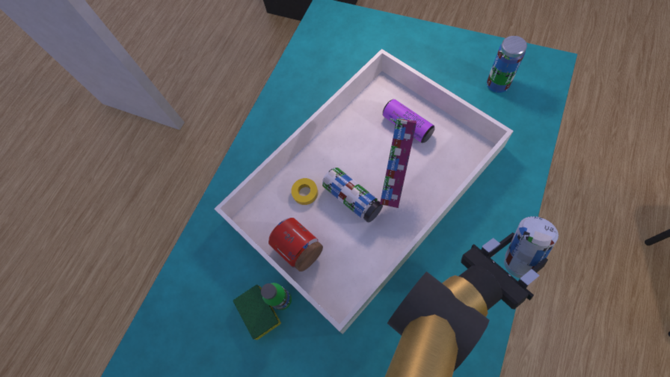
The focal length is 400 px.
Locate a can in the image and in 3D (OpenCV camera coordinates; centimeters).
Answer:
(402, 111), at (17.0, -19.3, 101.3)

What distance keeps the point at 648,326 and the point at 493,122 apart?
4.391 feet

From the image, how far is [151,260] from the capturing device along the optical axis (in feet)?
6.48

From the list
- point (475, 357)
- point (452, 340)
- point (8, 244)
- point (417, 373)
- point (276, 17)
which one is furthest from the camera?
point (276, 17)

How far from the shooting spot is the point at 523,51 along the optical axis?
934 millimetres

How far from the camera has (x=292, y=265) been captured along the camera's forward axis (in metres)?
0.89

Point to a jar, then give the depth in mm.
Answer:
(506,63), 966 mm

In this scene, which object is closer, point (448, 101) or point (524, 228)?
point (524, 228)

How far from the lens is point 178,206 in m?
2.08

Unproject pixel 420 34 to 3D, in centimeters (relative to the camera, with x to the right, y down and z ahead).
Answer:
(25.0, -45.2, 117.7)

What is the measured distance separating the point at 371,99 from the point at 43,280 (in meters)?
1.91

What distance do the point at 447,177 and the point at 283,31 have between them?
1865 mm

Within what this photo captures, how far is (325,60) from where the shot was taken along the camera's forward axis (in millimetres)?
1175

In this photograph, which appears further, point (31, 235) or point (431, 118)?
point (31, 235)

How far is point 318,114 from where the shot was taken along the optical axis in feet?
3.33

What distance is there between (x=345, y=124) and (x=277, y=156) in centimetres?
21.4

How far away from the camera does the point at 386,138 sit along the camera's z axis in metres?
1.05

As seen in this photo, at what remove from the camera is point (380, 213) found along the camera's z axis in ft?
3.18

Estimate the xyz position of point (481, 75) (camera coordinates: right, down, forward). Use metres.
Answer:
(0.401, -0.309, 1.098)
